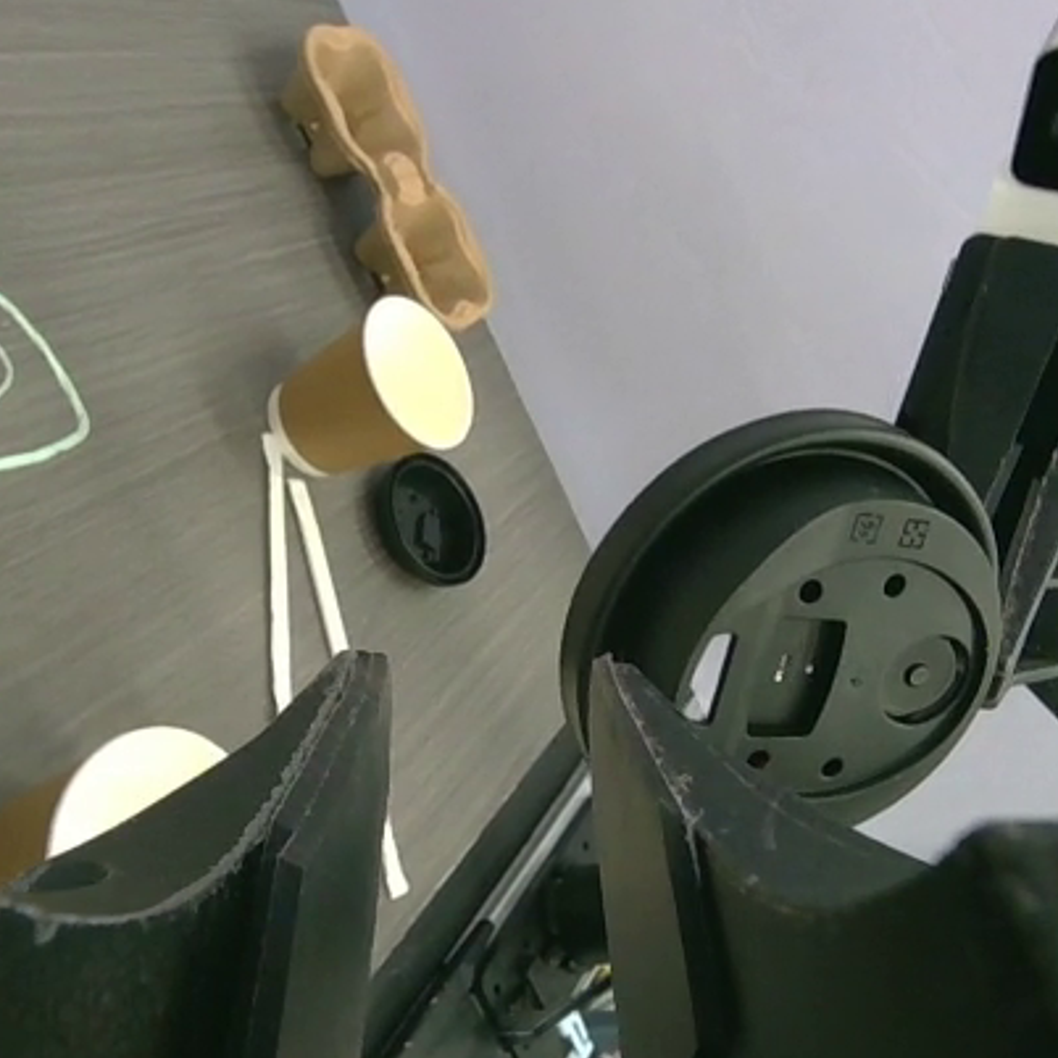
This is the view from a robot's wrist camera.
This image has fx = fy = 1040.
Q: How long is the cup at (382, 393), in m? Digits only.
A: 0.117
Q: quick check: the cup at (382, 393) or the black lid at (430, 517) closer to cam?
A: cup
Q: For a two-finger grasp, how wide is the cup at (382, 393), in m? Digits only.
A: 0.074
